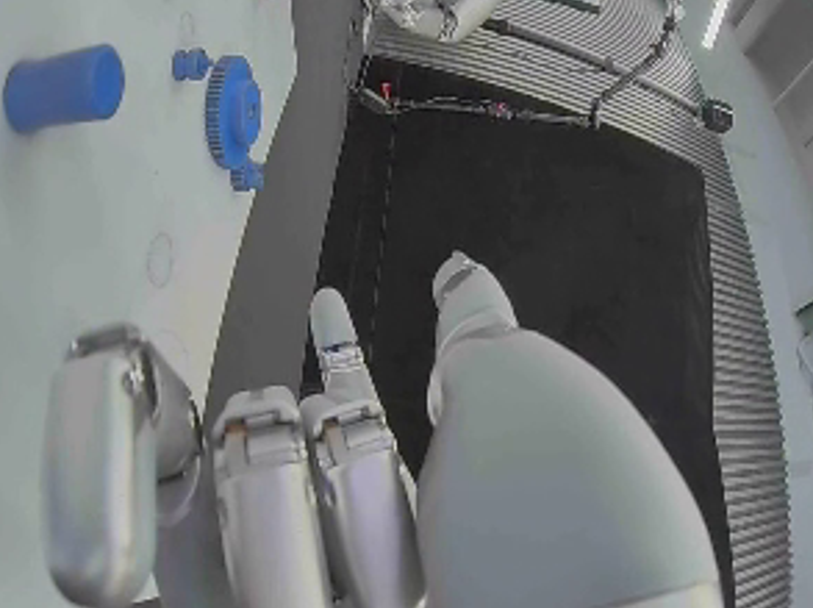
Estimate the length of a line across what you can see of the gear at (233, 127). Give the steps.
Physical span ≈ 6.2 cm
Edge pixels: (233, 56), (233, 170)
Span in the image = 170 - 56 = 114 px
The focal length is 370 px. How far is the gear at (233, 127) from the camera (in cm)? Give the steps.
Depth = focal length × physical span / span in the image = 370 × 6.2 / 114 = 20.1 cm
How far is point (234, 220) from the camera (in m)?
0.256
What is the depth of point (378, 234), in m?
1.117
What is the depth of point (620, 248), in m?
1.344
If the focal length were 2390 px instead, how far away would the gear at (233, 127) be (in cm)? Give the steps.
Depth = focal length × physical span / span in the image = 2390 × 6.2 / 114 = 130.0 cm
